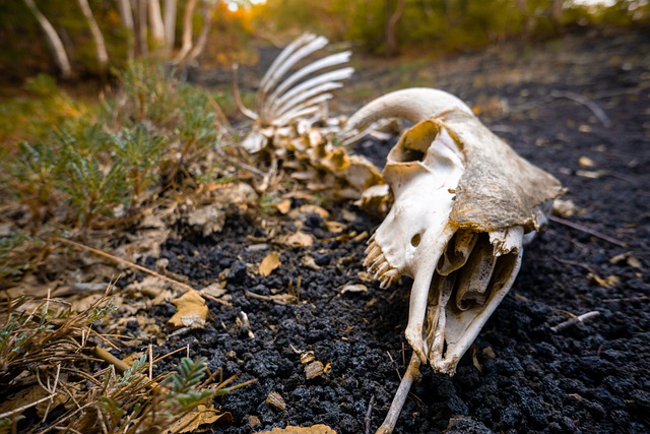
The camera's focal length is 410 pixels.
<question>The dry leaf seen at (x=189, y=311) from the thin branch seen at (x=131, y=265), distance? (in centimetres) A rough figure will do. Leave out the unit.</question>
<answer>9</answer>
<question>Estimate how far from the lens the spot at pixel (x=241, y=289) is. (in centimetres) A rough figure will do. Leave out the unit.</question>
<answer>37</answer>
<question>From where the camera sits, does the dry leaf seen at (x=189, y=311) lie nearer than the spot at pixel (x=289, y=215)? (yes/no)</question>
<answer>yes</answer>
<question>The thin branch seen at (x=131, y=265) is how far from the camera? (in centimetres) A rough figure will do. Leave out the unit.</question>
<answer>39</answer>
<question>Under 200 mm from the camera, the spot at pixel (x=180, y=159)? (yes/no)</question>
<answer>no</answer>
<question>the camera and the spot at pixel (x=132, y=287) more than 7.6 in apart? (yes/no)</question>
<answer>yes</answer>
